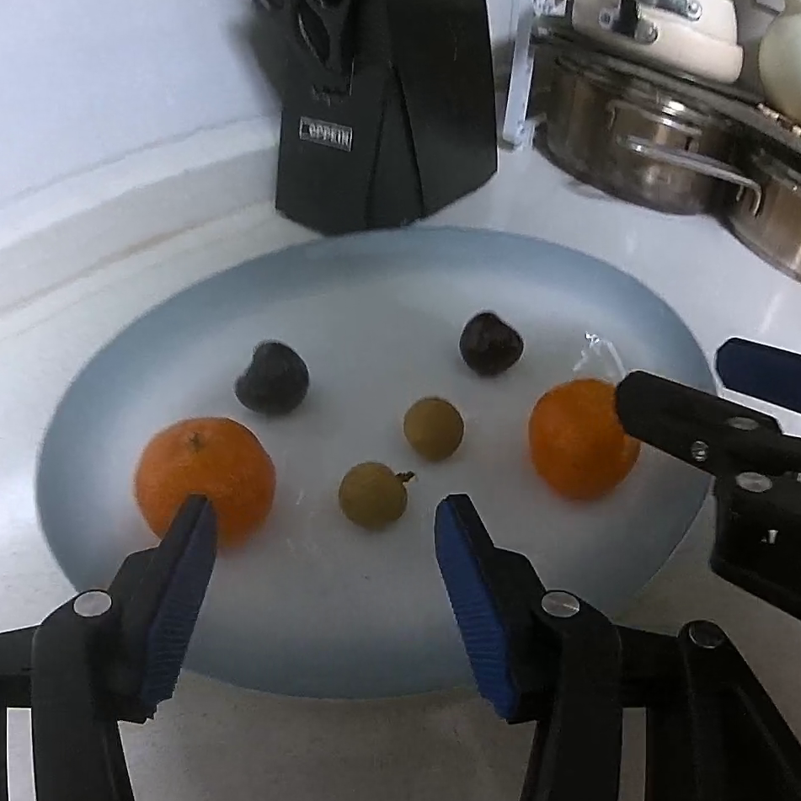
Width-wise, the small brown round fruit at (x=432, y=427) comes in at 24 mm.
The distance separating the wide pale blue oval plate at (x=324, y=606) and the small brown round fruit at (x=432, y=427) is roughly 77 mm.
